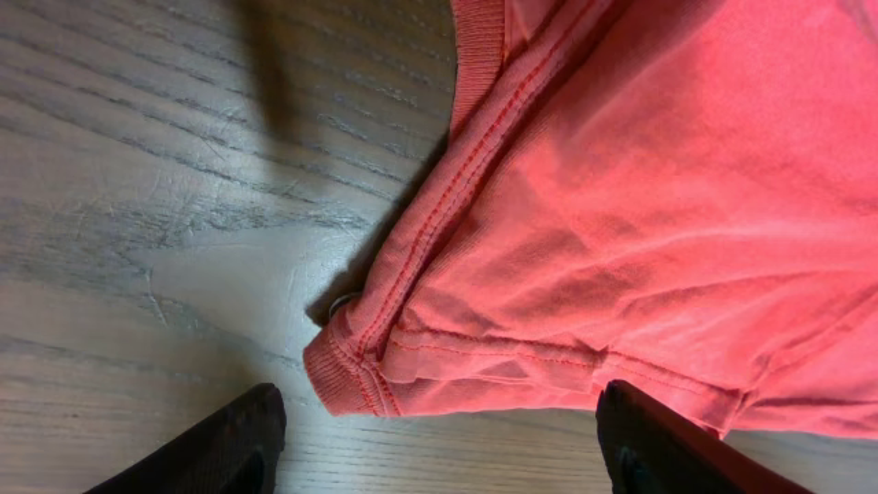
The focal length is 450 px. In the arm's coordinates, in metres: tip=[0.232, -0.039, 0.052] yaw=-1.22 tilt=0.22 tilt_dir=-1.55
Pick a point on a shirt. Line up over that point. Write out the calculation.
Shirt: pixel (349, 378)
Going straight down, the gripper lands at: (404, 272)
Offset right in the picture ~ -0.021 m
Offset up in the picture ~ -0.034 m
Picture right, in the arm's axes = (cos(yaw), sin(yaw)) = (cos(-1.22), sin(-1.22)) = (0.344, -0.939)
Picture up, in the arm's axes = (-sin(yaw), cos(yaw)) = (0.939, 0.344)
Move = offset right * picture right + offset up * picture up = -0.021 * (0.344, -0.939) + (-0.034) * (0.939, 0.344) = (-0.039, 0.008) m
Target = tip + move = (0.232, -0.039) + (-0.039, 0.008) = (0.193, -0.031) m
Distance to move = sqrt((-0.039)**2 + 0.008**2) = 0.040 m
Lined up before the move (within 0.02 m)? 0.040 >= 0.02, so no
